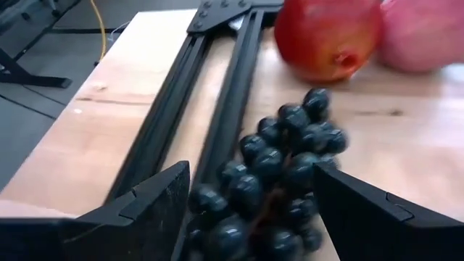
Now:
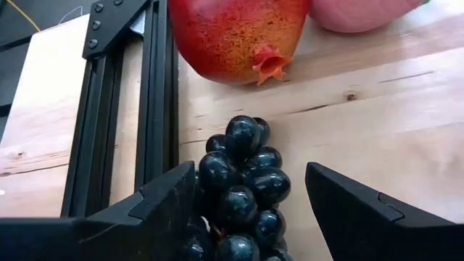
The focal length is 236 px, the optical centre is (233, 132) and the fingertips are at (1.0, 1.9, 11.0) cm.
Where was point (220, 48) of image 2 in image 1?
[316, 41]
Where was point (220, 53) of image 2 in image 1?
[313, 44]
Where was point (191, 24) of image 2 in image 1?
[301, 20]
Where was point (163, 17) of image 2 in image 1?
[258, 23]
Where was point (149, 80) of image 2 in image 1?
[238, 62]
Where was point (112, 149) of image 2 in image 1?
[188, 103]
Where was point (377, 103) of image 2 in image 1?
[417, 122]
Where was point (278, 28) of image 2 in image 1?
[362, 37]
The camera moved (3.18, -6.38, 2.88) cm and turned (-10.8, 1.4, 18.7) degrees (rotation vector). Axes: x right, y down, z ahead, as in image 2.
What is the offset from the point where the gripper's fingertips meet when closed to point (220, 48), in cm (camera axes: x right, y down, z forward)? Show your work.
Same point in image 1: (316, 41)
Lens distortion: small
Without the rotation = (316, 41) rotated by (10.8, -1.4, -18.7) degrees = (274, -37)
Disparity in y = -37 - 48 = -85 px
Pixels from centre = -37 - 132 = -169 px
Depth = (focal length * move down - pixels from centre * move ahead) / disparity = (236 * (-6.38) - (-169) * 2.88) / (-85) = (-1505.68 - (-486.72)) / (-85) = -1018.96 / (-85) = 12.0 cm
Right of the camera = (x - centre x) * depth / focal length = (220 - 233) * 12.0 / 236 = -0.7 cm
Down from the camera = (y - centre y) * depth / focal length = (48 - 132) * 12.0 / 236 = -4.3 cm
From the fingertips = (right, down, depth) - fingertips = (-0.7, -4.3, 12.0) - (1.0, 1.9, 11.0) = (-1.7, -6.2, 1.0) cm
Between the fingers? no
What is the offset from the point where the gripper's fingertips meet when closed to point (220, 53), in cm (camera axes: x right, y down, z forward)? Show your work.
Same point in image 1: (313, 44)
Lens distortion: small
Without the rotation = (313, 44) rotated by (10.8, -1.4, -18.7) degrees = (272, -33)
Disparity in y = -33 - 53 = -86 px
Pixels from centre = -33 - 132 = -165 px
Depth = (focal length * move down - pixels from centre * move ahead) / disparity = (236 * (-6.38) - (-165) * 2.88) / (-86) = (-1505.68 - (-475.2)) / (-86) = -1030.48 / (-86) = 12.0 cm
Right of the camera = (x - centre x) * depth / focal length = (220 - 233) * 12.0 / 236 = -0.7 cm
Down from the camera = (y - centre y) * depth / focal length = (53 - 132) * 12.0 / 236 = -4.0 cm
From the fingertips = (right, down, depth) - fingertips = (-0.7, -4.0, 12.0) - (1.0, 1.9, 11.0) = (-1.7, -5.9, 1.0) cm
Between the fingers? no
